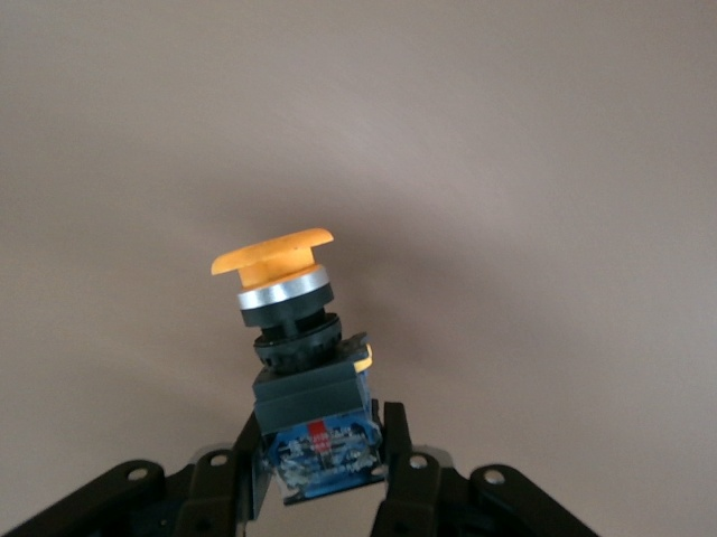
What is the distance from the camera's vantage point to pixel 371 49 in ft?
0.815

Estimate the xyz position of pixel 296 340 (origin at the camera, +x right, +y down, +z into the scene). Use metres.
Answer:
(-0.020, 0.021, 0.132)

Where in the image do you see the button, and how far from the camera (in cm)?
(294, 336), 13.4 cm

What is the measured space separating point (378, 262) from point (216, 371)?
0.433 ft

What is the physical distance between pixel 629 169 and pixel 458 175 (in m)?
0.101

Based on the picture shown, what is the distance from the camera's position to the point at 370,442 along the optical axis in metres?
0.133

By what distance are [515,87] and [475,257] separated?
102 mm

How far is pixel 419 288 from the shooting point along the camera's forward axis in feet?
0.901

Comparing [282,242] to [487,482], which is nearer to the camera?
[487,482]

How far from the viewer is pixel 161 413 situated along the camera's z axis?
29.9 centimetres

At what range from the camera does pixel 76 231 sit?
0.276 meters

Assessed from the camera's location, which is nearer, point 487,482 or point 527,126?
point 487,482

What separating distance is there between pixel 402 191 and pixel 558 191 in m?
0.094

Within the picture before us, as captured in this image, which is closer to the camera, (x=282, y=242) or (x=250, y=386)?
(x=282, y=242)

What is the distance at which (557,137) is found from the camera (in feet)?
0.833

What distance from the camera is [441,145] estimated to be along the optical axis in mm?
257

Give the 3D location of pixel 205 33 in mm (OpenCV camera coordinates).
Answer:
(-90, -138, 250)

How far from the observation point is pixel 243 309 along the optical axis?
135 mm
